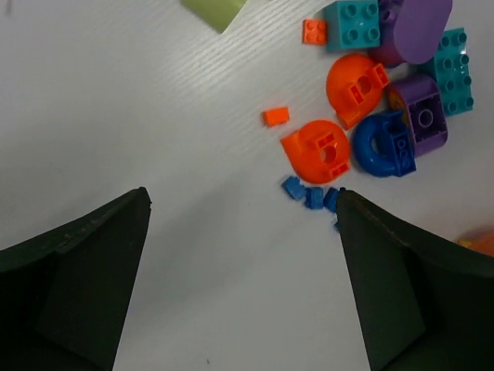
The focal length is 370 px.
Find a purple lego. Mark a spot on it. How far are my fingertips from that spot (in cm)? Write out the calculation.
Where the fingertips would meet: at (241, 199), depth ≈ 14.9 cm
Purple lego: at (416, 8), depth ≈ 24.1 cm
Forward = object depth - fingertip depth = 24.1 - 14.9 = 9.2 cm
Right of the fingertips ≈ 11.3 cm
Down from the fingertips ≈ -11.5 cm
Total distance = sqrt(forward^2 + right^2 + down^2) = sqrt(9.2^2 + 11.3^2 + (-11.5)^2) = 18.6 cm
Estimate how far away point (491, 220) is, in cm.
32.5
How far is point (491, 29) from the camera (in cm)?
30.1
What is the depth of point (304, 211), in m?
0.268
